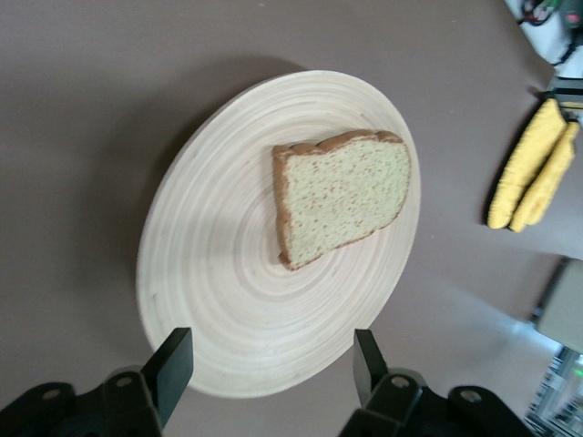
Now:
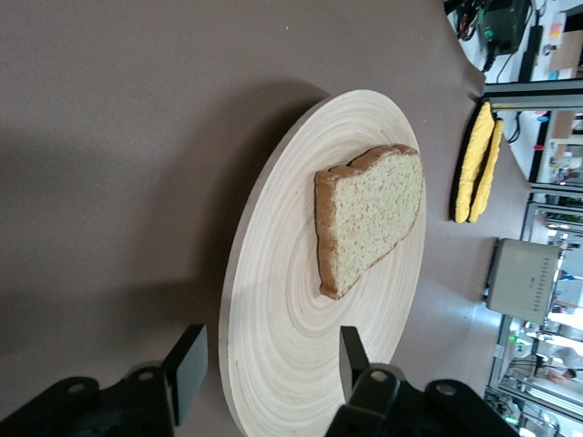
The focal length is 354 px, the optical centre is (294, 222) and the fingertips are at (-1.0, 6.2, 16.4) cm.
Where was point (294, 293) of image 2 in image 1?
[245, 255]
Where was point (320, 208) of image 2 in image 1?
[276, 180]
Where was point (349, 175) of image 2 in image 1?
[305, 153]
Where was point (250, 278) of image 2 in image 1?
[180, 229]
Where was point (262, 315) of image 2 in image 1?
[200, 265]
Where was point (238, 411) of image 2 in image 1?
[150, 337]
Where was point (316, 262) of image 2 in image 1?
[275, 232]
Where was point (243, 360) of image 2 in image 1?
[166, 297]
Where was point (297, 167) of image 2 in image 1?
[244, 137]
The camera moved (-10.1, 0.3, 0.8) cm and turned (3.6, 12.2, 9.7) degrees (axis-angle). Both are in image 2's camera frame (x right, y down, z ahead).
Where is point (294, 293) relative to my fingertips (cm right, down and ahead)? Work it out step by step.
Same point in image 1: (245, 255)
Lens distortion: small
With the camera's turn undone = (245, 255) rotated by (-3.6, -12.2, -9.7) degrees = (173, 295)
Shift in x = 173 - 294 = -121 px
Pixels from centre = 173 - 294 = -121 px
Depth = (focal length × move right - pixels from centre × move ahead) / shift = (354 × (-10.1) - (-121) × 0.8) / (-121) = (-3575.4 - (-96.8)) / (-121) = -3478.6 / (-121) = 28.7 cm
Right of the camera = (x - centre x) × depth / focal length = (294 - 294) × 28.7 / 354 = 0.0 cm
Down from the camera = (y - centre y) × depth / focal length = (293 - 222) × 28.7 / 354 = 5.8 cm
Offset = (right, down, depth) - fingertips = (0.0, 5.8, 28.7) - (-1.0, 6.2, 16.4) = (1.0, -0.4, 12.3) cm
Between the fingers? no
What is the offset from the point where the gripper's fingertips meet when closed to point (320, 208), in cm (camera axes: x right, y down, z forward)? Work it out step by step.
Same point in image 1: (276, 180)
Lens distortion: small
With the camera's turn undone = (276, 180) rotated by (-3.6, -12.2, -9.7) degrees = (194, 212)
Shift in x = 194 - 320 = -126 px
Pixels from centre = 194 - 294 = -100 px
Depth = (focal length × move right - pixels from centre × move ahead) / shift = (354 × (-10.1) - (-100) × 0.8) / (-126) = (-3575.4 - (-80)) / (-126) = -3495.4 / (-126) = 27.7 cm
Right of the camera = (x - centre x) × depth / focal length = (320 - 294) × 27.7 / 354 = 2.0 cm
Down from the camera = (y - centre y) × depth / focal length = (208 - 222) × 27.7 / 354 = -1.1 cm
Offset = (right, down, depth) - fingertips = (2.0, -1.1, 27.7) - (-1.0, 6.2, 16.4) = (3.0, -7.3, 11.3) cm
Between the fingers? no
